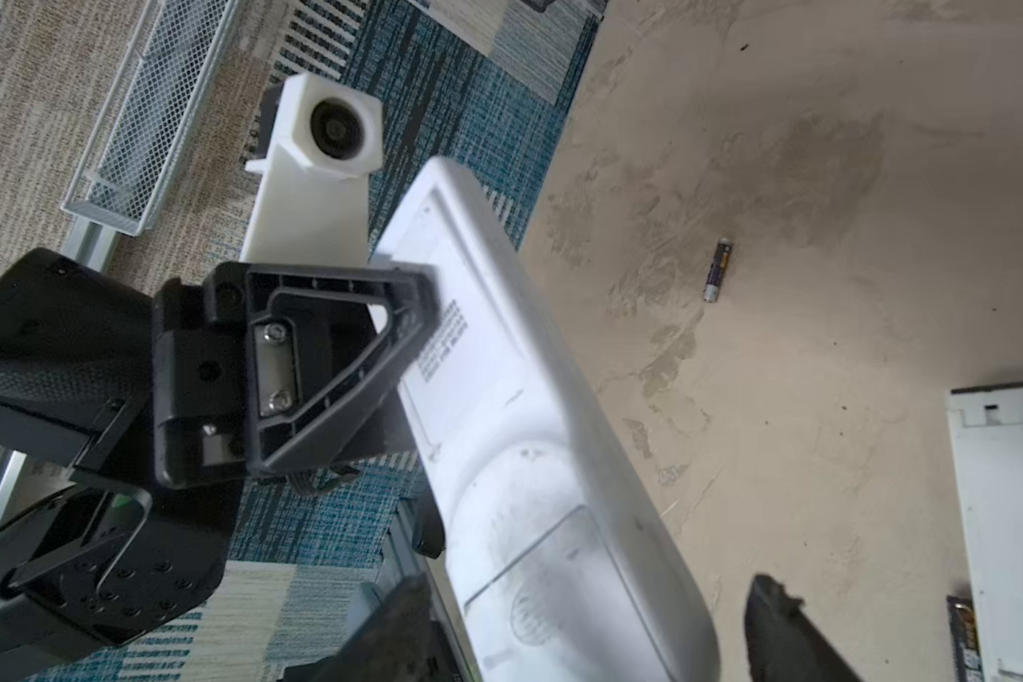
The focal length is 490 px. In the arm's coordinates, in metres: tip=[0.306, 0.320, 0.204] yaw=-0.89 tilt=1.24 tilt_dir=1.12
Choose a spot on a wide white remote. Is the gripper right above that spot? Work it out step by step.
Wide white remote: pixel (537, 461)
Going straight down, the gripper lands at: (590, 607)
Offset right in the picture ~ -0.005 m
Offset up in the picture ~ 0.026 m
Picture right, in the arm's axes = (cos(yaw), sin(yaw)) = (cos(-0.89), sin(-0.89)) = (0.629, -0.777)
Picture up, in the arm's axes = (-sin(yaw), cos(yaw)) = (0.777, 0.629)
Move = offset right * picture right + offset up * picture up = -0.005 * (0.629, -0.777) + 0.026 * (0.777, 0.629) = (0.017, 0.020) m
New position = tip + move = (0.306, 0.320) + (0.017, 0.020) = (0.323, 0.340) m
Distance to move = sqrt(0.017**2 + 0.020**2) = 0.026 m
Lined up (within 0.02 m)? 0.026 >= 0.02, so no
